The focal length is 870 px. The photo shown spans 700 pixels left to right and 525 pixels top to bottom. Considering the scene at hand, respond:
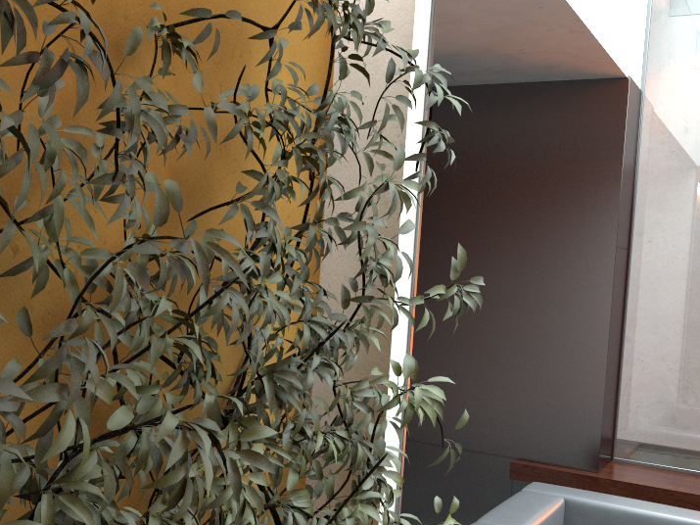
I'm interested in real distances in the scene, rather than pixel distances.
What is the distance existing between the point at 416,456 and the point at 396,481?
3.60 meters

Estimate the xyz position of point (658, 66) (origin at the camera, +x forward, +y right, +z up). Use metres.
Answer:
(5.75, 1.97, 1.25)

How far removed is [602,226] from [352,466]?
3.65m

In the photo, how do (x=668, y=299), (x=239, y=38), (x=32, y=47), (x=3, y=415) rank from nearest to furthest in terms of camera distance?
(x=3, y=415) → (x=32, y=47) → (x=239, y=38) → (x=668, y=299)

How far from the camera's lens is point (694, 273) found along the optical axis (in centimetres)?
560

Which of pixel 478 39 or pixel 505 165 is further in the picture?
pixel 505 165

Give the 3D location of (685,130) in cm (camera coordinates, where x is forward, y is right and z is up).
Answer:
(566, 212, 83)

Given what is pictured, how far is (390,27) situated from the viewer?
91.7 inches

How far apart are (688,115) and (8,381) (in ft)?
17.8

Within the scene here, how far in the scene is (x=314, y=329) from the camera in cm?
203

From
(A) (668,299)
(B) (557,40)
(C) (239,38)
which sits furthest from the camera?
(A) (668,299)

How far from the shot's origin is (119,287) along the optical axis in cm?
115

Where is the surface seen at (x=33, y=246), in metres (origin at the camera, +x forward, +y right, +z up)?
(1.40, -0.52, 0.03)

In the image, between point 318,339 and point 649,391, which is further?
point 649,391

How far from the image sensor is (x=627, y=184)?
5.55 meters

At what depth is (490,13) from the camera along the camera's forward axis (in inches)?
167

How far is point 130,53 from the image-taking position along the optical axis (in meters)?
1.37

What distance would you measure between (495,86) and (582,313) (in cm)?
156

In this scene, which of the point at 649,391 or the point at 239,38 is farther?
the point at 649,391

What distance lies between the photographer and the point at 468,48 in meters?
4.90

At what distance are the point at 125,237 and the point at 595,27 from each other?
3.50 meters

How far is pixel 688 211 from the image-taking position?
18.5 feet

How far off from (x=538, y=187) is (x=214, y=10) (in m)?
3.81
